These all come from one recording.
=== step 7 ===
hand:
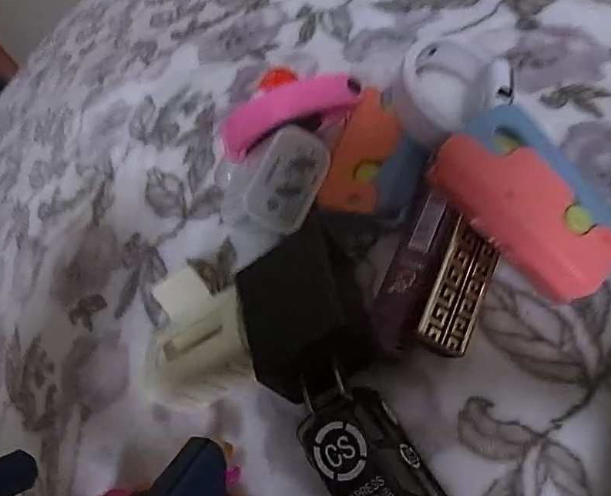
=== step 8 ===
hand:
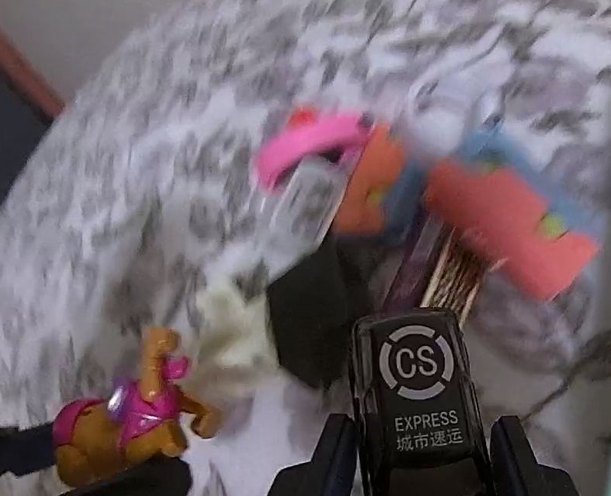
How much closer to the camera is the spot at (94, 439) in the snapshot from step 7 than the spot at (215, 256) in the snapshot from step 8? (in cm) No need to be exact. 8
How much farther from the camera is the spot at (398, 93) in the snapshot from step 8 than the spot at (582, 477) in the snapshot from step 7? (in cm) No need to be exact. 17
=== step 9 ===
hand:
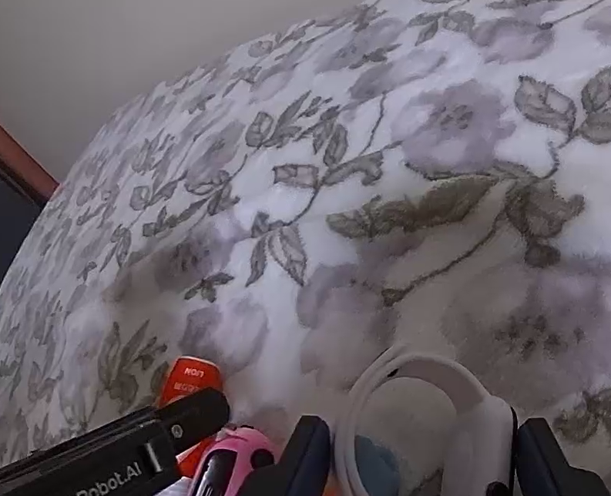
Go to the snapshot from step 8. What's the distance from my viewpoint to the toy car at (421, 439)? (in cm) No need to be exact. 9
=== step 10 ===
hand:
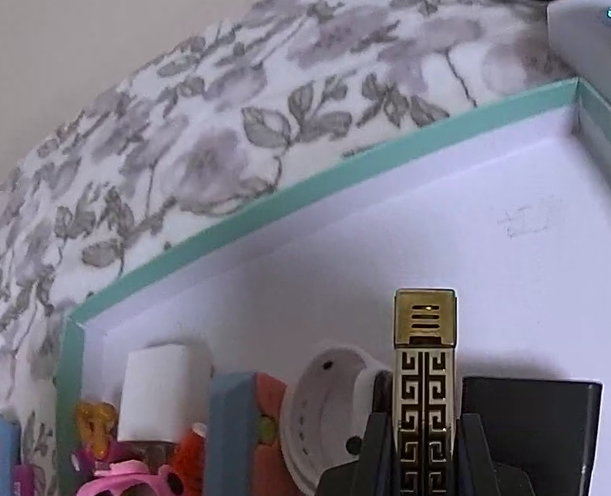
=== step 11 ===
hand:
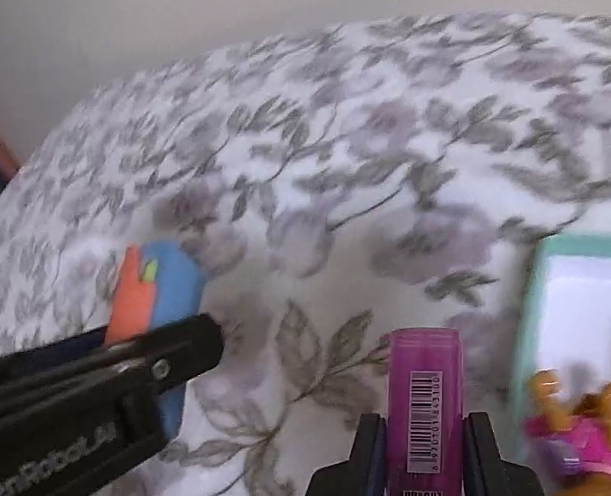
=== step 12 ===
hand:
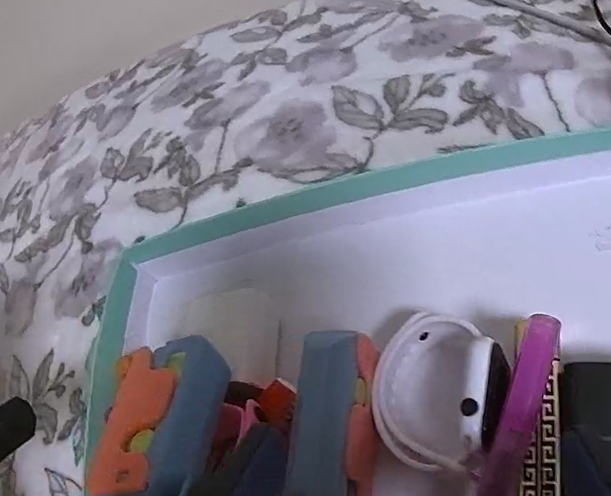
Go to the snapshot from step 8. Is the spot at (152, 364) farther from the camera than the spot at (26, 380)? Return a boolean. false
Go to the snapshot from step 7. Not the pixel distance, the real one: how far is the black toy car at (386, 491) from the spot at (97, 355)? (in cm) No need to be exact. 18
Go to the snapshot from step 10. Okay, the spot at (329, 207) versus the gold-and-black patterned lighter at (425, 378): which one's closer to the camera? gold-and-black patterned lighter at (425, 378)
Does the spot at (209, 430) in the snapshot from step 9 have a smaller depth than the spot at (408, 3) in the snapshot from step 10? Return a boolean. true
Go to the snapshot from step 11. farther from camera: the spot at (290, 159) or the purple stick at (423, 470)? spot at (290, 159)
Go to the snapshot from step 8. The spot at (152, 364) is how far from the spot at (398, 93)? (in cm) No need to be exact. 22
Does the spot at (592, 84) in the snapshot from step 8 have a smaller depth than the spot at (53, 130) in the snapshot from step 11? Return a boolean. true
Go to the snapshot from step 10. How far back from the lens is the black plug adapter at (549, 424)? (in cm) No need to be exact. 11
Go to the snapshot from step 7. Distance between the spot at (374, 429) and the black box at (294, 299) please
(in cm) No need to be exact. 5
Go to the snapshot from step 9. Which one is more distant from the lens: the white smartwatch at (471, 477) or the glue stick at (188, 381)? glue stick
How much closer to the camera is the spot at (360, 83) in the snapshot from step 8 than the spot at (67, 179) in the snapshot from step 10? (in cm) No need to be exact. 10
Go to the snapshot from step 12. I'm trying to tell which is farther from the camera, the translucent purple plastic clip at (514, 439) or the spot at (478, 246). spot at (478, 246)
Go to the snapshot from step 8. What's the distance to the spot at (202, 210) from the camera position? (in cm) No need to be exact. 33
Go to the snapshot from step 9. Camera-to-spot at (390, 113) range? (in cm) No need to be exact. 26
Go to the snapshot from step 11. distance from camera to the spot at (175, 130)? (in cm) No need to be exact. 50
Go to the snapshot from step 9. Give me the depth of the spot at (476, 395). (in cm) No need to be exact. 12
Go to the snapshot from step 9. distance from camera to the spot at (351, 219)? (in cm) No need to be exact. 22
